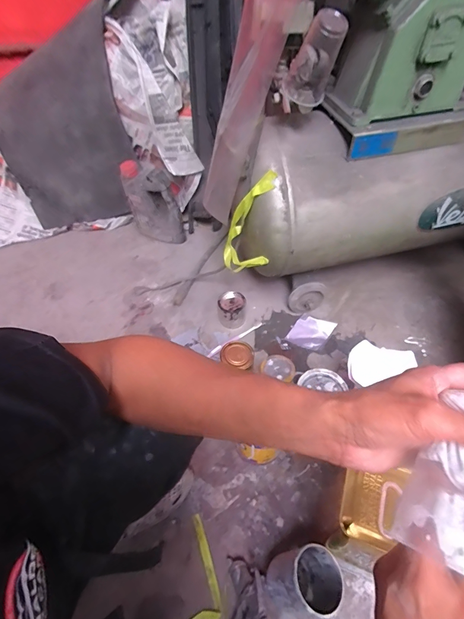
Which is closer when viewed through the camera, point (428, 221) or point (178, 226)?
point (428, 221)

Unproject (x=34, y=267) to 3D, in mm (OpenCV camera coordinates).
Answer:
(-644, -136, 1086)

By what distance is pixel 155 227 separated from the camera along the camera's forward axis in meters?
1.105

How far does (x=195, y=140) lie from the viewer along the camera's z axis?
1064 mm

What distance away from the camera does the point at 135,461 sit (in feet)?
1.138

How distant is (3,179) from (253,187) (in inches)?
38.05

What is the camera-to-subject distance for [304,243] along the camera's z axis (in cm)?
67.2

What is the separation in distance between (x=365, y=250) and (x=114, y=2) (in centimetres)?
96.6

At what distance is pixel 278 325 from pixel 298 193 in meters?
0.389

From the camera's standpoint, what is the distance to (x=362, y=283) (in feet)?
3.419

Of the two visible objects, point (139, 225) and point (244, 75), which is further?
point (139, 225)

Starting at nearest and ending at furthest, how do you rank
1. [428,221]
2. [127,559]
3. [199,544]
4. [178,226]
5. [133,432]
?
[133,432]
[127,559]
[199,544]
[428,221]
[178,226]

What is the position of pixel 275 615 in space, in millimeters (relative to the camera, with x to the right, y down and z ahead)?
(69, 493, 537)

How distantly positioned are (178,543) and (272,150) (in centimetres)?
73.9

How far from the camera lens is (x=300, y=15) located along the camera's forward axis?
0.558 metres

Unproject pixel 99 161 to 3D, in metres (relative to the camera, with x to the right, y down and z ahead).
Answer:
(-0.415, -0.465, 1.046)

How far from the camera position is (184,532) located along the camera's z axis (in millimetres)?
619

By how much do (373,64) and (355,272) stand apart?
2.008ft

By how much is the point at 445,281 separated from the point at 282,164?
2.332 feet

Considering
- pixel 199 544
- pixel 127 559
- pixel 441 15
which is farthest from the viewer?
pixel 199 544

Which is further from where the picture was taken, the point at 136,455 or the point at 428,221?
the point at 428,221

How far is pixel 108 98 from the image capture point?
93.9 cm

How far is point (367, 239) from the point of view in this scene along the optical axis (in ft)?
2.306
